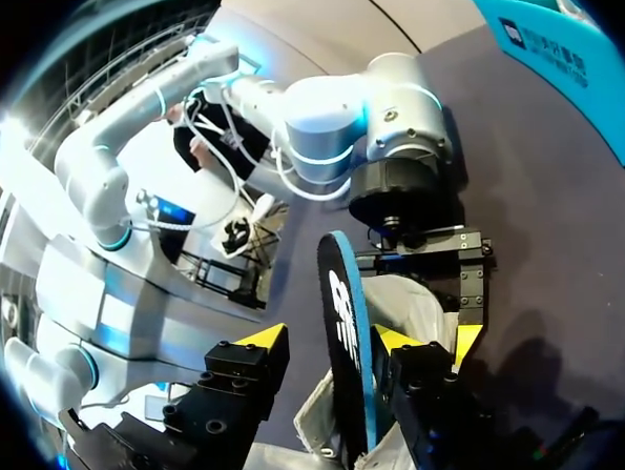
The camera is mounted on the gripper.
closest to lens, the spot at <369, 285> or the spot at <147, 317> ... the spot at <369, 285>
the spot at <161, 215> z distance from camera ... 225.5cm
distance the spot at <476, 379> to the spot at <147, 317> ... 68.1cm
